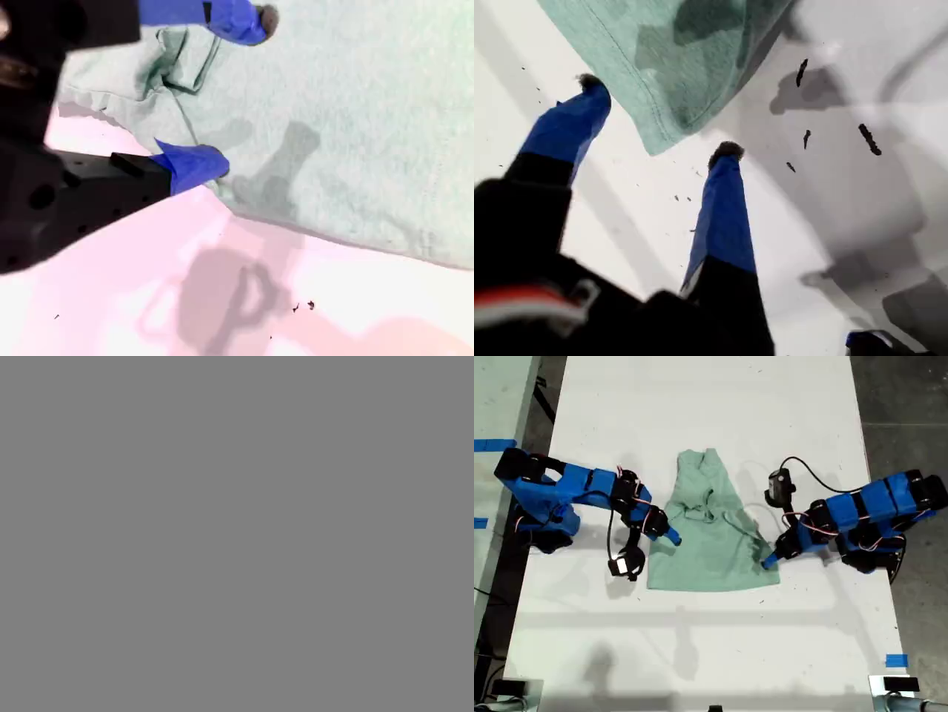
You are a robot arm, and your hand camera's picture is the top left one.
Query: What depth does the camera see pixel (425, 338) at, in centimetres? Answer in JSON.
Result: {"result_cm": 8.9}
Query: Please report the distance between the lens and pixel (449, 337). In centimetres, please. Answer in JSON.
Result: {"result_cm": 8.6}
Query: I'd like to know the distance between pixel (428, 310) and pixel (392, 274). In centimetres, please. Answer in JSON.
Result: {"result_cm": 1.4}
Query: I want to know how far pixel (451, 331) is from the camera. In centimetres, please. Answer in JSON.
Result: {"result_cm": 8.6}
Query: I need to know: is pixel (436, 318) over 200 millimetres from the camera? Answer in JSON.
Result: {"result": false}
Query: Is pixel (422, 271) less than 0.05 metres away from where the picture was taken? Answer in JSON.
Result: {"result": false}
